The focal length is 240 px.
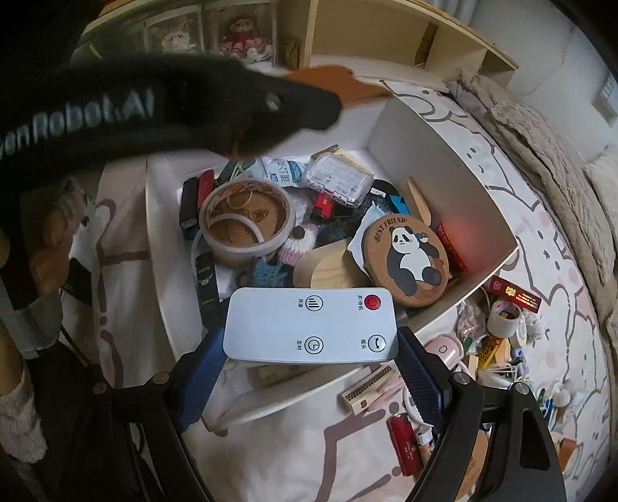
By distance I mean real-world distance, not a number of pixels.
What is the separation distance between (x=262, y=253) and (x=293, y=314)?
0.312ft

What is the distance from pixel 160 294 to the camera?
106 mm

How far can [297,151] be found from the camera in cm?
30.3

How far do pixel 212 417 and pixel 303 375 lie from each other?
0.277 feet

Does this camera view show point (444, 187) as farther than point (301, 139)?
No

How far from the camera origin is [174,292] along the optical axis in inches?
5.20

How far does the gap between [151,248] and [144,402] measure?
0.087 metres

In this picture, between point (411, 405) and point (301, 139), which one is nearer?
point (411, 405)

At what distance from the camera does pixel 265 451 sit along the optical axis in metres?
0.168

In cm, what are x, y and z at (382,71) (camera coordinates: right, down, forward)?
(21.8, -59.3, 52.4)

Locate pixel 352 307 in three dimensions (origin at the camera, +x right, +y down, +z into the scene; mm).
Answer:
(21, 21, 117)

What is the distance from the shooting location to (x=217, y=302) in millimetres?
195

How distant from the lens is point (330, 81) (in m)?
0.099

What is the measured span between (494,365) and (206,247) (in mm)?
363

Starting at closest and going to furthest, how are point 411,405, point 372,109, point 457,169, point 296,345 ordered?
point 296,345 < point 411,405 < point 457,169 < point 372,109

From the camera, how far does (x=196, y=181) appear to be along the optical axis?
0.256 meters

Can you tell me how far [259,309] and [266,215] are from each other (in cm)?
13.8

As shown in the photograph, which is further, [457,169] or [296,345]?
[457,169]

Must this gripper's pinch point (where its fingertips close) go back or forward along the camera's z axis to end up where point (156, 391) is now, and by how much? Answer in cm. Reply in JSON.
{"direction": "back", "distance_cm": 6.9}

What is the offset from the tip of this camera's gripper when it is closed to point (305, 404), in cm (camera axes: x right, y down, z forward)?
(-0.6, 9.4, 6.8)

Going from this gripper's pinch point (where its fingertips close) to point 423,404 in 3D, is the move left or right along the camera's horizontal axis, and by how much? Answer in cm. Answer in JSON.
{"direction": "right", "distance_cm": 4.2}

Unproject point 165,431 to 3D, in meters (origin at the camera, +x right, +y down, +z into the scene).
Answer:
(-0.041, 0.047, 0.046)

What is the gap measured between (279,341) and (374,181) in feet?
0.859

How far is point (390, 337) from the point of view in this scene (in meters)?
0.107

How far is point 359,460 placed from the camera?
175mm

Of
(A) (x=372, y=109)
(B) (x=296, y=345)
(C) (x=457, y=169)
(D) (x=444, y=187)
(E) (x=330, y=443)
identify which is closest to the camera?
(B) (x=296, y=345)

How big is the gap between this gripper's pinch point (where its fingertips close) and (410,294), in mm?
114
